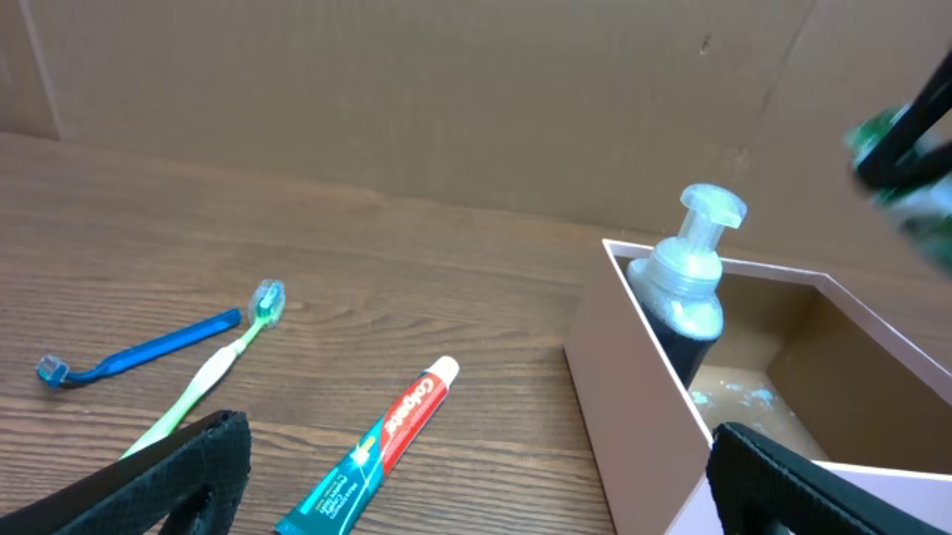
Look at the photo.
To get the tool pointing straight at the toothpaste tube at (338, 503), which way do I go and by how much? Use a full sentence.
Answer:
Move 6.9cm left and 13.9cm down to align with the toothpaste tube at (338, 503).
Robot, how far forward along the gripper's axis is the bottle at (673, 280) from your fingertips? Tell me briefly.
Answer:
The bottle at (673, 280): 17.7cm.
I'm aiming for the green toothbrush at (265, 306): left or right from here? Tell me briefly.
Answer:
The green toothbrush at (265, 306)? left.
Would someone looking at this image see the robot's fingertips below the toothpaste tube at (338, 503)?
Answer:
No.
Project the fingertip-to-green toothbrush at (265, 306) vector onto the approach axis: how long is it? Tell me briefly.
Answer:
It's 22.9cm.
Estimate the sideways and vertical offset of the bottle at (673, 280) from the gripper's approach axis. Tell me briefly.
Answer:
Go 11.3cm right and 5.6cm down.
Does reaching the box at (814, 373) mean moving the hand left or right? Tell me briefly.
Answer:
The box at (814, 373)? right.
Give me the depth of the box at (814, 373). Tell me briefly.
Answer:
Roughly 35.9cm.
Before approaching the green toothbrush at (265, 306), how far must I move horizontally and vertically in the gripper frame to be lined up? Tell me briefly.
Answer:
Go 15.3cm left and 10.5cm down.
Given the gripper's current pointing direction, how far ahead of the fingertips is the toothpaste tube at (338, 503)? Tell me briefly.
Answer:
The toothpaste tube at (338, 503): 9.4cm.
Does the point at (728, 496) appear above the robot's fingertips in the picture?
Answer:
No.
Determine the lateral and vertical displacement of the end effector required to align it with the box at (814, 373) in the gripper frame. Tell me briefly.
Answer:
Move 25.3cm right and 15.6cm down.
